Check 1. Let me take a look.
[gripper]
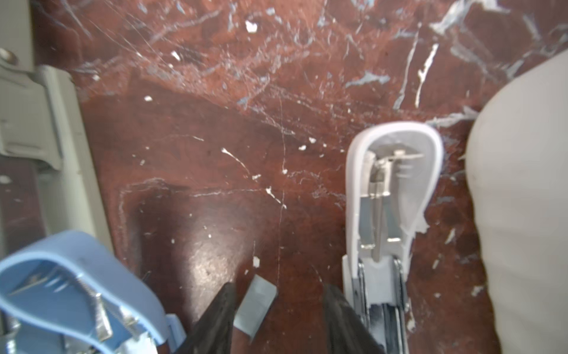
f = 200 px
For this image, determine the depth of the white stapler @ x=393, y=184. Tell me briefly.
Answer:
Roughly 7.8 cm from the viewpoint.
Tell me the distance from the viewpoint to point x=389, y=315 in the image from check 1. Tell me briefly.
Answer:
8.5 cm, roughly.
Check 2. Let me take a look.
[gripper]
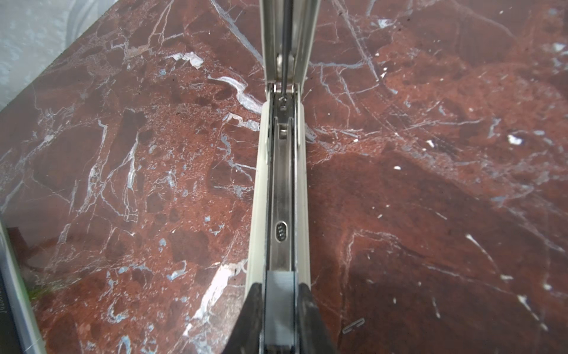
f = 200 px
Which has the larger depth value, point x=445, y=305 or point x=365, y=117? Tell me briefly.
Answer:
It's point x=365, y=117.
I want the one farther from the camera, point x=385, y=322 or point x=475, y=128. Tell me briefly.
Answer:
Point x=475, y=128 is farther.
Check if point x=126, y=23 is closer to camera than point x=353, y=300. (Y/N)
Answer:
N
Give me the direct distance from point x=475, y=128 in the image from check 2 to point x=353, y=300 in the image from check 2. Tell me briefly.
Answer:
Estimated: 12.3 cm.
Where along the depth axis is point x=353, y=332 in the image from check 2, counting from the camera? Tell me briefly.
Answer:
10.4 cm or so.
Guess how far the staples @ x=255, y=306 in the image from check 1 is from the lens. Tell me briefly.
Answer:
It's 10.0 cm away.
